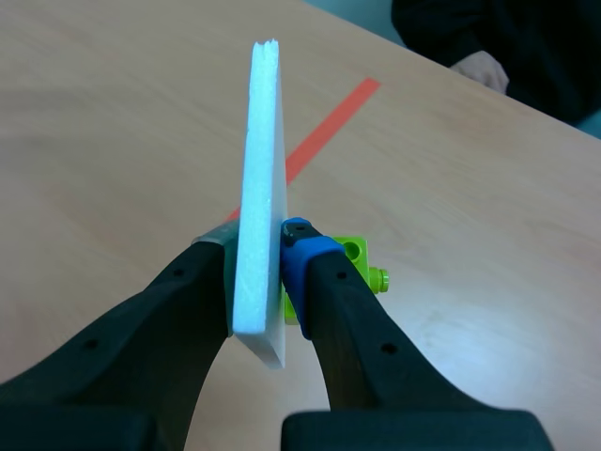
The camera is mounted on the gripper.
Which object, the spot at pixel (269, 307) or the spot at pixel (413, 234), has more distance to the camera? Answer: The spot at pixel (413, 234) is the farther one.
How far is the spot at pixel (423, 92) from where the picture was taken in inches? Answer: That's 17.2 in.
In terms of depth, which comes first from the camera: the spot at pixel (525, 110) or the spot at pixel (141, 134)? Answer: The spot at pixel (141, 134) is closest.
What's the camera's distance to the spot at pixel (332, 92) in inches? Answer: It's roughly 16.4 in from the lens.
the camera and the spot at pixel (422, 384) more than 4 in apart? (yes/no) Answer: No
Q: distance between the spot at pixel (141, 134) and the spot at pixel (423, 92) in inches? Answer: The distance is about 12.6 in.
